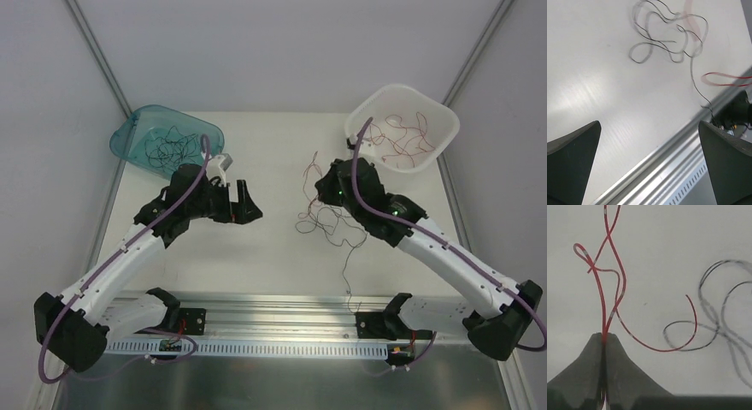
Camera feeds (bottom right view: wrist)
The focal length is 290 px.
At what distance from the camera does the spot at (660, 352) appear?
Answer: roughly 39.2 centimetres
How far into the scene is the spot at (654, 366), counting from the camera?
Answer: roughly 39.1 centimetres
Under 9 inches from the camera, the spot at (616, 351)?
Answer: yes
